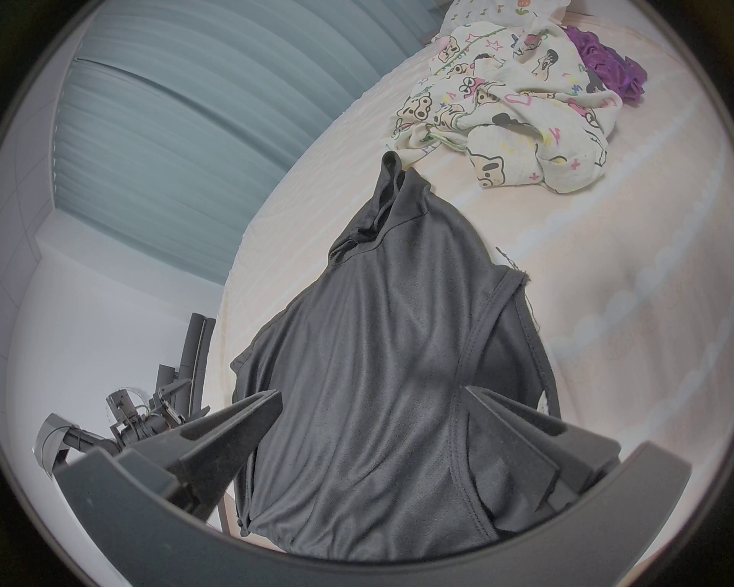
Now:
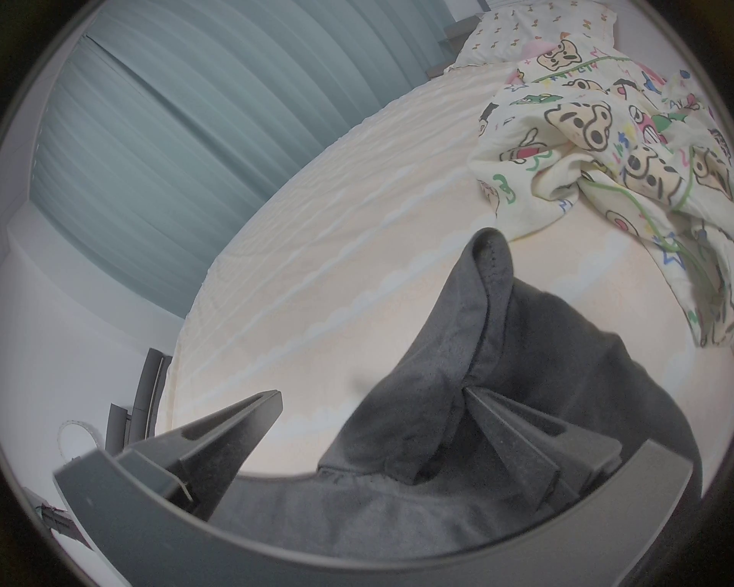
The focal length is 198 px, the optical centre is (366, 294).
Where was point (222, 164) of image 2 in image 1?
[244, 144]
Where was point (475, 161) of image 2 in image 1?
[382, 139]
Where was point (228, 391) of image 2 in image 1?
[274, 282]
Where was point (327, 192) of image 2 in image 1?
[331, 160]
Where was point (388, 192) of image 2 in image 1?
[361, 157]
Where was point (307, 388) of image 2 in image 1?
[316, 253]
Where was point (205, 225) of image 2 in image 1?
[234, 198]
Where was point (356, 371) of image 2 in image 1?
[336, 236]
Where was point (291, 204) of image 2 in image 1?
[308, 171]
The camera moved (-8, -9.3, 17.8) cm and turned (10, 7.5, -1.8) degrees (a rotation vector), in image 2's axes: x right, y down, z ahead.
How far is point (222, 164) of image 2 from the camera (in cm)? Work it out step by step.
In image 1: (244, 144)
Lens distortion: too large to triangulate
Depth by eye: about 88.0 cm
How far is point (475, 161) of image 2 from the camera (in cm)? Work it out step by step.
In image 1: (382, 139)
Lens distortion: too large to triangulate
Depth by eye: about 10.9 cm
